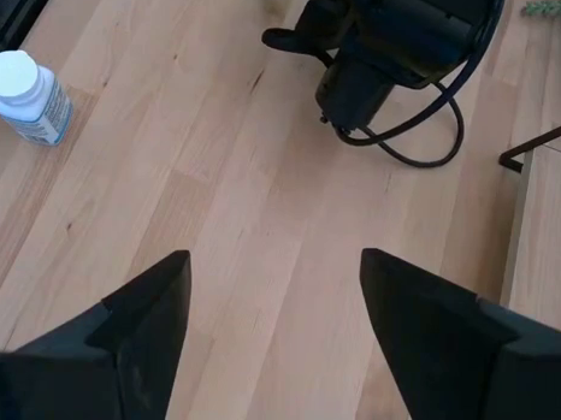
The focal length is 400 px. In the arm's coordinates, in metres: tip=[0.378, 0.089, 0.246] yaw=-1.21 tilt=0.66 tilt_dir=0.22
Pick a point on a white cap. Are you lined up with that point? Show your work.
White cap: pixel (10, 72)
Going straight down, the gripper lands at: (224, 306)
Gap right in the picture: about -0.172 m
Gap up in the picture: about 0.167 m
Picture right, in the arm's axes = (cos(yaw), sin(yaw)) = (cos(-1.21), sin(-1.21)) = (0.353, -0.936)
Picture up, in the arm's axes = (-sin(yaw), cos(yaw)) = (0.936, 0.353)
Move = gap right * picture right + gap up * picture up = -0.172 * (0.353, -0.936) + 0.167 * (0.936, 0.353) = (0.096, 0.220) m
Target = tip + move = (0.378, 0.089) + (0.096, 0.220) = (0.474, 0.309) m
Length of the move = sqrt(0.096^2 + 0.220^2) = 0.240 m
Lined up (within 0.02 m)? 0.240 >= 0.02, so no
